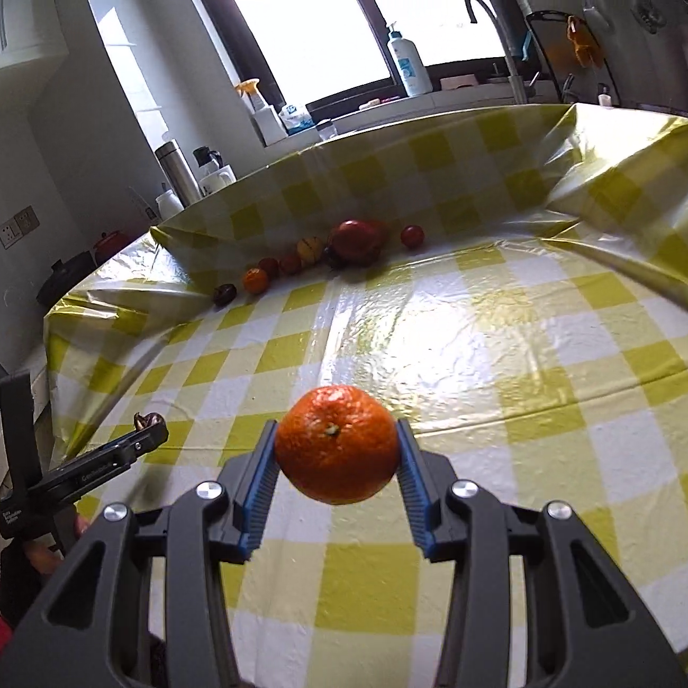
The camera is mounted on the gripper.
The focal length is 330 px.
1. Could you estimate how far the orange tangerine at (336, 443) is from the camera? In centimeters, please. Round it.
9 centimeters
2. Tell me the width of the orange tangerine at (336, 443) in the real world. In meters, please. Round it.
0.04 meters
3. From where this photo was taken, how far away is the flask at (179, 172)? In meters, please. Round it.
0.66 meters
